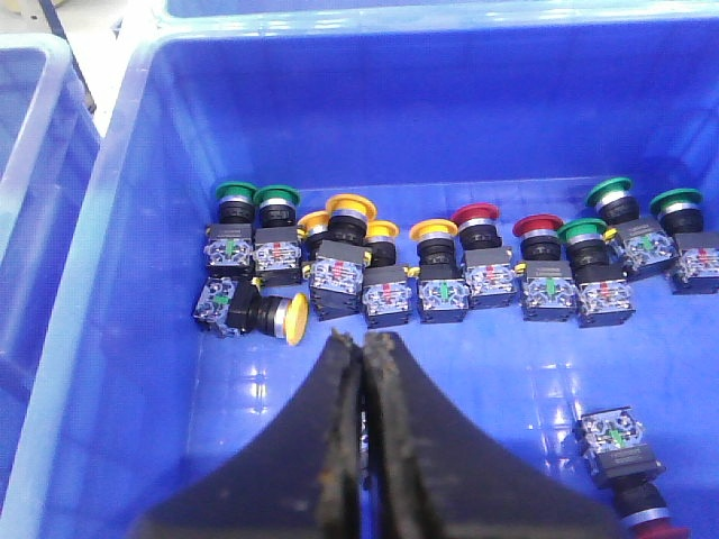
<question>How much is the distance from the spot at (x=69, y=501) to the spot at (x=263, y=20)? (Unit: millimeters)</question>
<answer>286 mm</answer>
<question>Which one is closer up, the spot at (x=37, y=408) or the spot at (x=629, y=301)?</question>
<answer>the spot at (x=37, y=408)</answer>
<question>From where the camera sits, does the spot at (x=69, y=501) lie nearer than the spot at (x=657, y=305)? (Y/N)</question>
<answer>Y</answer>
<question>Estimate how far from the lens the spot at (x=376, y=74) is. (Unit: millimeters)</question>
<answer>376 mm</answer>
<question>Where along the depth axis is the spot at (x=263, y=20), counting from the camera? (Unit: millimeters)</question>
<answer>358 mm</answer>
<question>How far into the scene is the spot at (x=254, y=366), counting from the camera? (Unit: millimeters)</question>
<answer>395 mm</answer>
